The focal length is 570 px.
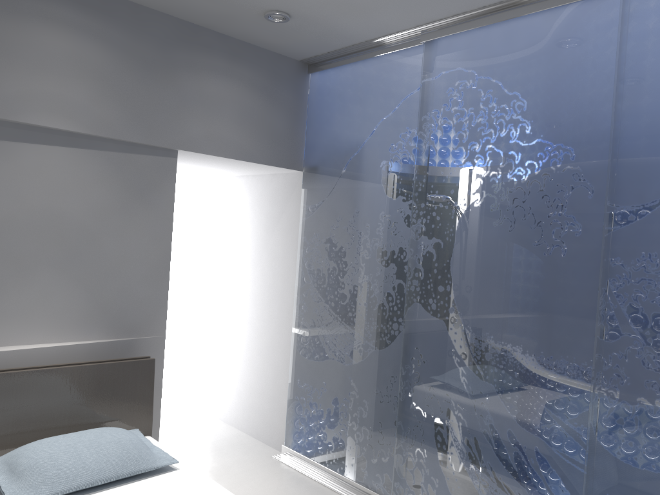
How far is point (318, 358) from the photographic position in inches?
149

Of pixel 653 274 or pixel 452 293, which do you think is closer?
pixel 653 274

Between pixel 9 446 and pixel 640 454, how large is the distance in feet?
8.99

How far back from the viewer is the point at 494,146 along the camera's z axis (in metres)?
2.84

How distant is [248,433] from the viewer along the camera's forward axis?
14.4 ft

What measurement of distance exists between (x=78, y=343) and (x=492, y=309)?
2135 millimetres

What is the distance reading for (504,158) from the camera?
279cm

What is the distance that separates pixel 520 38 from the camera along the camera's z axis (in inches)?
109

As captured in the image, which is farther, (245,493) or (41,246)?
(245,493)

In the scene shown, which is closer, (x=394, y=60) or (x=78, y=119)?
(x=78, y=119)

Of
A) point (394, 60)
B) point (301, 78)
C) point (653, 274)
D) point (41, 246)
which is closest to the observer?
point (653, 274)

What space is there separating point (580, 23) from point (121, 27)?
2.30 metres

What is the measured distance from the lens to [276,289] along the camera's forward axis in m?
4.19

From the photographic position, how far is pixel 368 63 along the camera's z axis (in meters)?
3.55

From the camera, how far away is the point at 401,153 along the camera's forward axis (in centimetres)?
332

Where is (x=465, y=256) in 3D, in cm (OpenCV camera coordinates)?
(70, 5, 294)

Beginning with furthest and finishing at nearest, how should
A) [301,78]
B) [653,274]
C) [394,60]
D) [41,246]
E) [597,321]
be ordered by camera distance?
[301,78]
[394,60]
[41,246]
[597,321]
[653,274]

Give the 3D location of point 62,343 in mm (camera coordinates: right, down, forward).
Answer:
(-1397, 500, 2988)

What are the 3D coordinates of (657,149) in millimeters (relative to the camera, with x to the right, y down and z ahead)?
(1300, -387, 2266)

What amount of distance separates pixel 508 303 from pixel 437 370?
0.56 metres

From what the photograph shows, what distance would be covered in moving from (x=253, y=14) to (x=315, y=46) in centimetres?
56

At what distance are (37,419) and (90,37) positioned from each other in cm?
192

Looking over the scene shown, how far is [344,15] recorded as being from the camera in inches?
121
